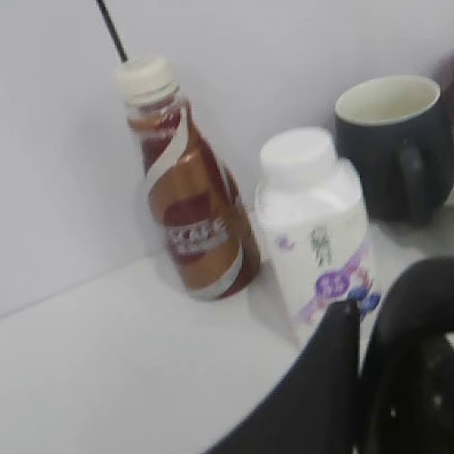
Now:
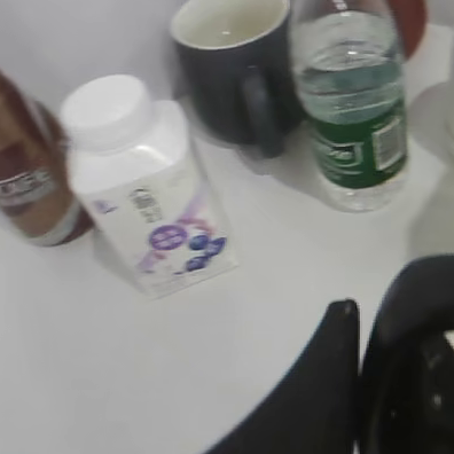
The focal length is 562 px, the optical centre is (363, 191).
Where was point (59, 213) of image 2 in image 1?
[223, 266]
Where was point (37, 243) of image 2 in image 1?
[196, 297]
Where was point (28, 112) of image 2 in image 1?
[216, 167]
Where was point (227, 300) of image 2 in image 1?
hidden
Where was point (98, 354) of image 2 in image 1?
[251, 399]
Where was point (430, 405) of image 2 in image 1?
on the gripper
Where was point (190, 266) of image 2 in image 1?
hidden
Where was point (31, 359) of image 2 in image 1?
[188, 399]
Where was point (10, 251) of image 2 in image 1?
[173, 302]
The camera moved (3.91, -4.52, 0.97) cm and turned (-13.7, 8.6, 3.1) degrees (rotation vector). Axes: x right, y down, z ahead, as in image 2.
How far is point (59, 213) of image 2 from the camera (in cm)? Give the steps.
Match in image 1: (223, 266)
Lens distortion: small
Without the rotation = (223, 266) rotated by (13.7, -8.6, -3.1) degrees = (131, 141)
Parallax in x = 131 - 59 = 72 px
Pixels from centre = 131 - 363 = -232 px
Depth = (focal length * move right - pixels from centre * move ahead) / parallax = (562 * 3.91 - (-232) * 0.97) / 72 = (2197.42 - (-225.04)) / 72 = 2422.46 / 72 = 33.6 cm
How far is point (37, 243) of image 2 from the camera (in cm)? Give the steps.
Match in image 1: (196, 297)
Lens distortion: small
Without the rotation = (196, 297) rotated by (13.7, -8.6, -3.1) degrees = (106, 175)
Parallax in x = 106 - 37 = 69 px
Pixels from centre = 106 - 363 = -257 px
Depth = (focal length * move right - pixels from centre * move ahead) / parallax = (562 * 3.91 - (-257) * 0.97) / 69 = (2197.42 - (-249.29)) / 69 = 2446.71 / 69 = 35.5 cm
